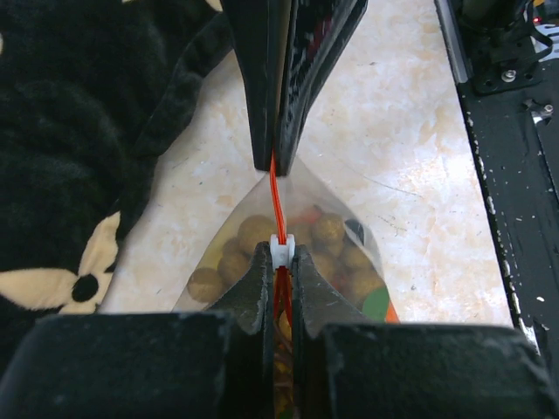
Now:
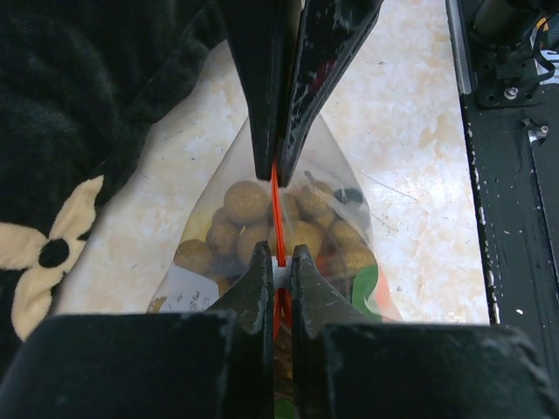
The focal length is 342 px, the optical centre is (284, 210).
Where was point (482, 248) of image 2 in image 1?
[495, 238]
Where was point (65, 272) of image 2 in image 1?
[97, 304]
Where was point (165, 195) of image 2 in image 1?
[179, 221]
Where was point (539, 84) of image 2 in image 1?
[538, 62]
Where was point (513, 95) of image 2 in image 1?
[511, 78]
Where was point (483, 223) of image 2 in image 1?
[493, 212]
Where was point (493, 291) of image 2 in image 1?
[511, 280]
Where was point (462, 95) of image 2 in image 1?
[458, 84]
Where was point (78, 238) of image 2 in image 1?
[105, 271]
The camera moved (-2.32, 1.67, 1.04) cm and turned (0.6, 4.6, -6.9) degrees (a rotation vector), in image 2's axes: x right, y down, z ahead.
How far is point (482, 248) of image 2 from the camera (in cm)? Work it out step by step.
In image 1: (495, 238)
Lens distortion: small
Corrected for the turn = (495, 238) rotated by (-0.6, -4.6, 6.9) degrees = (454, 263)
Parallax in x = 454 − 482 = -28 px
Pixels from centre = 454 − 284 = 170 px
Depth = (focal length × move right − pixels from centre × move ahead) / parallax = (342 × (-2.32) − 170 × 1.04) / (-28) = (-793.44 − 176.8) / (-28) = -970.24 / (-28) = 34.7 cm
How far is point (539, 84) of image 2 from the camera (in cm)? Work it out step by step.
In image 1: (538, 62)
Lens distortion: small
Corrected for the turn = (538, 62) rotated by (-0.6, -4.6, 6.9) degrees = (511, 102)
Parallax in x = 511 − 539 = -28 px
Pixels from centre = 511 − 284 = 227 px
Depth = (focal length × move right − pixels from centre × move ahead) / parallax = (342 × (-2.32) − 227 × 1.04) / (-28) = (-793.44 − 236.08) / (-28) = -1029.52 / (-28) = 36.8 cm
